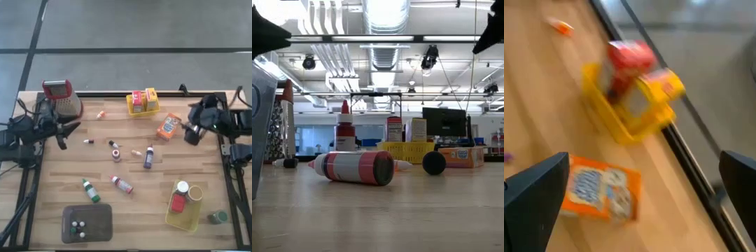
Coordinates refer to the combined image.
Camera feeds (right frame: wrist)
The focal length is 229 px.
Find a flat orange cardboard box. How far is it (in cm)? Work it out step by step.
Location: (600, 189)
Edge pixels: (598, 217), (607, 163)
Span in the image = √((607 − 598)² + (217 − 163)²) = 55 px
True span ≈ 7.3 cm
Distance = focal length × true span ÷ span in the image = 229 × 7.3 ÷ 55 = 30.4 cm
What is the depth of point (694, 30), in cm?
247.2
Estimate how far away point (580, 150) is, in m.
0.370
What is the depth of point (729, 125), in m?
1.946
